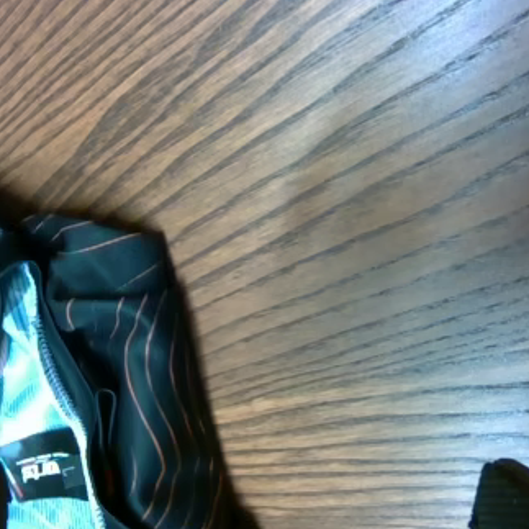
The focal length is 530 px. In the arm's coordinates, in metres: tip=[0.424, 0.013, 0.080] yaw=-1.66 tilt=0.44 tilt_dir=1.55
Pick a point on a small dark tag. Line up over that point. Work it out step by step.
Small dark tag: pixel (40, 459)
Where the gripper would land: (362, 290)
Error right in the picture ~ -0.120 m
Error up in the picture ~ -0.091 m
Picture right, in the arm's axes = (cos(yaw), sin(yaw)) = (cos(-1.66), sin(-1.66)) = (-0.089, -0.996)
Picture up, in the arm's axes = (-sin(yaw), cos(yaw)) = (0.996, -0.089)
Move = error right * picture right + error up * picture up = -0.120 * (-0.089, -0.996) + (-0.091) * (0.996, -0.089) = (-0.080, 0.128) m
New position = tip + move = (0.424, 0.013) + (-0.080, 0.128) = (0.344, 0.141) m
Length of the move = sqrt((-0.080)**2 + 0.128**2) = 0.151 m
Lined up before moving (within 0.02 m)? 0.151 >= 0.02, so no
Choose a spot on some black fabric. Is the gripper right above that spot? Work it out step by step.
Black fabric: pixel (117, 334)
Where the gripper would land: (362, 290)
Error right in the picture ~ -0.084 m
Error up in the picture ~ -0.028 m
Picture right, in the arm's axes = (cos(yaw), sin(yaw)) = (cos(-1.66), sin(-1.66)) = (-0.089, -0.996)
Picture up, in the arm's axes = (-sin(yaw), cos(yaw)) = (0.996, -0.089)
Move = error right * picture right + error up * picture up = -0.084 * (-0.089, -0.996) + (-0.028) * (0.996, -0.089) = (-0.020, 0.086) m
New position = tip + move = (0.424, 0.013) + (-0.020, 0.086) = (0.404, 0.099) m
Length of the move = sqrt((-0.020)**2 + 0.086**2) = 0.088 m
Lined up (within 0.02 m)? 0.088 >= 0.02, so no
